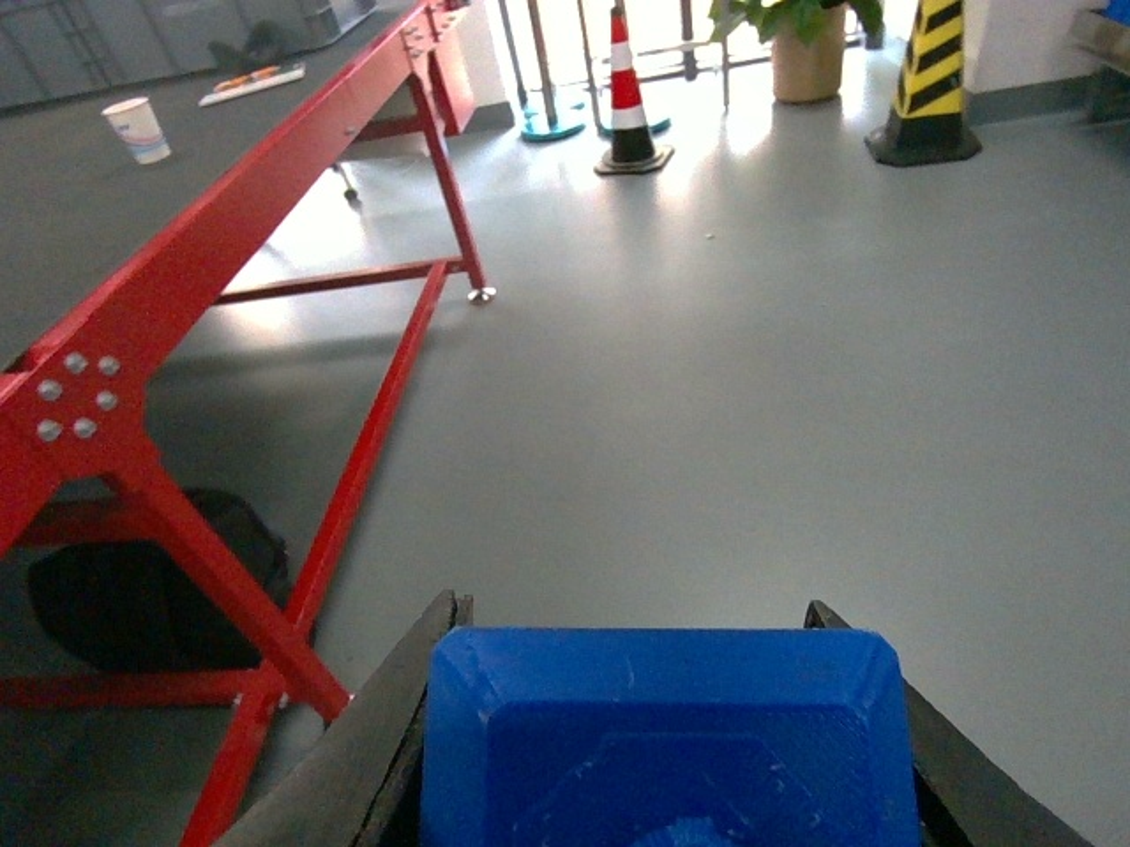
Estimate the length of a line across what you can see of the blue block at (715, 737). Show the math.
Physical size ≈ 4.7 cm
Edges: (426, 737), (908, 737)
Size in the image = 908 − 426 = 482 px
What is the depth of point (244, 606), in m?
0.95
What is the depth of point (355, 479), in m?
1.49
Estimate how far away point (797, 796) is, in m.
0.06
